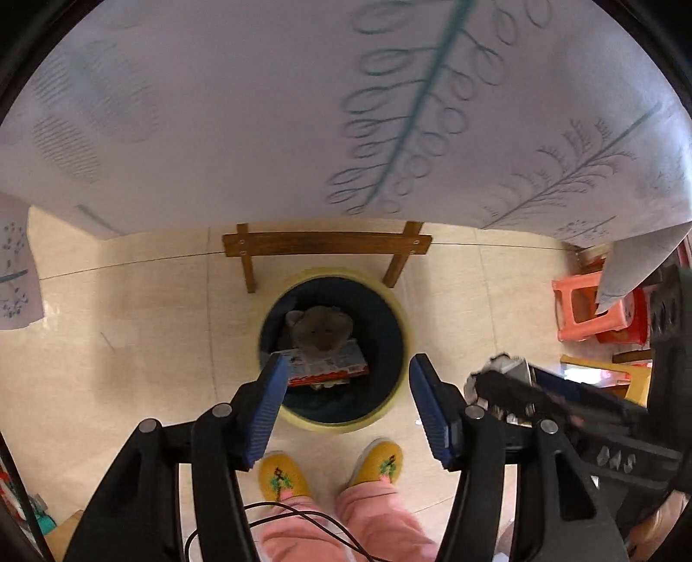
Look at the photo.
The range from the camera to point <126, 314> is 50.8 centimetres.
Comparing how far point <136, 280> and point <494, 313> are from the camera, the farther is point <494, 313>.
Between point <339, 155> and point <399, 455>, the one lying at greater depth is point <399, 455>.
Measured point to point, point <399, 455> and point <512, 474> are 52.9 centimetres apart.
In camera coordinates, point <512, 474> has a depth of 63.0 centimetres.
